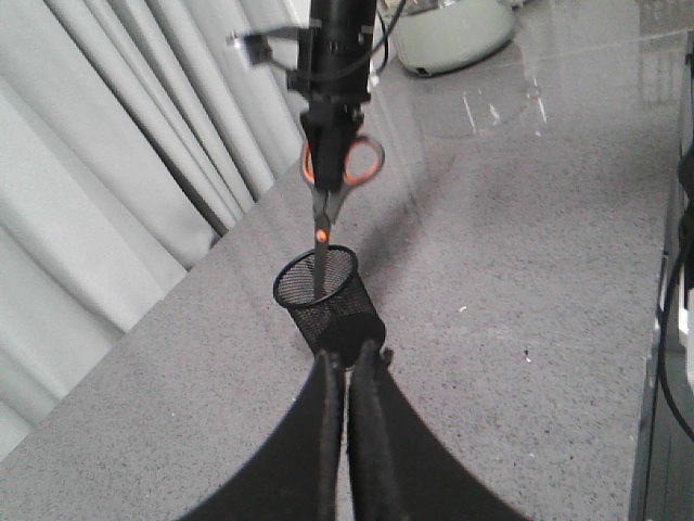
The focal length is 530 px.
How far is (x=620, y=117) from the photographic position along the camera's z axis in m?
0.732

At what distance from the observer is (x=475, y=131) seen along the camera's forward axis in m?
0.856

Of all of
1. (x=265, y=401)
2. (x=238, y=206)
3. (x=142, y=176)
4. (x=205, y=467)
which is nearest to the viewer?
(x=205, y=467)

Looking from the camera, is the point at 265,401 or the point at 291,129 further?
the point at 291,129

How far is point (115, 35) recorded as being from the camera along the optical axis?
728mm

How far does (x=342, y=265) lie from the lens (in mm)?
532

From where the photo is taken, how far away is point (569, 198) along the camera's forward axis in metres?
0.631

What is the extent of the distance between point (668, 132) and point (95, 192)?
0.720 m

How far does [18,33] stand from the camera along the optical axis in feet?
2.103

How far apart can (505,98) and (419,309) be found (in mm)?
505

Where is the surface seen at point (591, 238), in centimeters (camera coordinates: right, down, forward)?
(25.5, -0.1, 56.2)

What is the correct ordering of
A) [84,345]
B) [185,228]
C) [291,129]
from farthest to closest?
[291,129]
[185,228]
[84,345]

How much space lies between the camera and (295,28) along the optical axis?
444 millimetres

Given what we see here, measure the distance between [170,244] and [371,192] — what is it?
1.070 feet

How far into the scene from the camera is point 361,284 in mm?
523

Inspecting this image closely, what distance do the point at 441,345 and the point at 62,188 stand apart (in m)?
0.486

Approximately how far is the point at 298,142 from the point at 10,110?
52.3 cm

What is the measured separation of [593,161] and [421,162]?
254mm

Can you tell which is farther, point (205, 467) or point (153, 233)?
point (153, 233)

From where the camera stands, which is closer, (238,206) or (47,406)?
(47,406)

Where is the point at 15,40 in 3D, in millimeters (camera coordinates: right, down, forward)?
(-394, -235, 639)

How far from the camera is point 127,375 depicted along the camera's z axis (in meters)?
0.656

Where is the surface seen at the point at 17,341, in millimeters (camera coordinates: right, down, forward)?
(-376, 117, 616)
